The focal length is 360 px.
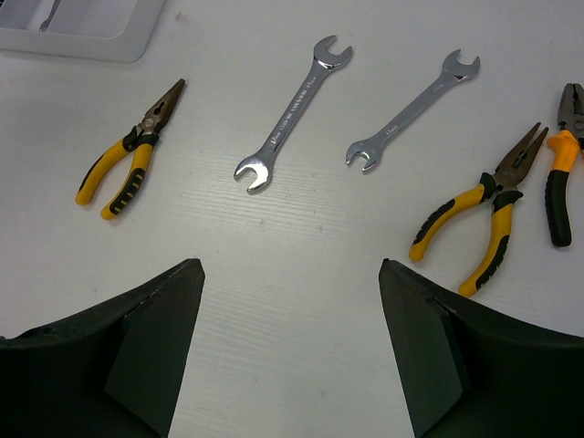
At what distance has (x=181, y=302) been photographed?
0.122m

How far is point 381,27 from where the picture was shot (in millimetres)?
357

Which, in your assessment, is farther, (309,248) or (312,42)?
(312,42)

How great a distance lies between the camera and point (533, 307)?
0.263 metres

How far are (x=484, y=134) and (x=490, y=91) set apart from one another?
44mm

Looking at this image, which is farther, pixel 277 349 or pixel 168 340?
pixel 277 349

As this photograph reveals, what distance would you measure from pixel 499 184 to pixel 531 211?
0.033 metres

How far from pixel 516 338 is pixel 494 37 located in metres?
0.361

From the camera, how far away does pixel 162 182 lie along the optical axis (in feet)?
1.148

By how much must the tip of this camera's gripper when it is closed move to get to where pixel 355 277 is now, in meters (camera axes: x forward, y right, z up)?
(0.143, 0.054, -0.028)

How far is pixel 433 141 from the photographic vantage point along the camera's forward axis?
12.35 inches

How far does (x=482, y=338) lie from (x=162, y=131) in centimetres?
35.9

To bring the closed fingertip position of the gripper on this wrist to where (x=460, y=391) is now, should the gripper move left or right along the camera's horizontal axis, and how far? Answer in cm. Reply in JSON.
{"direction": "right", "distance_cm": 3.7}

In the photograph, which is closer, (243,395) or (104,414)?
(104,414)

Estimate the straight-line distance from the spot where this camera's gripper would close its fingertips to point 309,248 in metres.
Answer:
0.158

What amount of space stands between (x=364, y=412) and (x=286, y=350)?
73 millimetres

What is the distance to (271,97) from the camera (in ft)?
1.170

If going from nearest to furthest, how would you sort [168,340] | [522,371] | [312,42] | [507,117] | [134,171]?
[522,371] → [168,340] → [507,117] → [134,171] → [312,42]

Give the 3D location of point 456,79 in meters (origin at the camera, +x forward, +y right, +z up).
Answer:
(0.325, 0.153, 0.126)

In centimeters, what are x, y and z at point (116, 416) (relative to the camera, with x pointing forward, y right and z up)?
(7.9, -3.8, -4.4)

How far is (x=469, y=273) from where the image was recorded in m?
0.278

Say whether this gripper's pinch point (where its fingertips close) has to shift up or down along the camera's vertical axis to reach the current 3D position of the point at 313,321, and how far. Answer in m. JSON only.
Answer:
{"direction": "down", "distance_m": 0.063}

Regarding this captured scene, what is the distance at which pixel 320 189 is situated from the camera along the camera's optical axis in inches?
12.57

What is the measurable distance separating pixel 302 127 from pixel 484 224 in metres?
0.178

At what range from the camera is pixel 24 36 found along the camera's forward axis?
16.01 inches

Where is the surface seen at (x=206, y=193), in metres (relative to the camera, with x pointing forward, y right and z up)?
(0.338, -0.077, 0.022)

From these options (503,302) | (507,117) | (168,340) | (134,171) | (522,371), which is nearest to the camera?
(522,371)
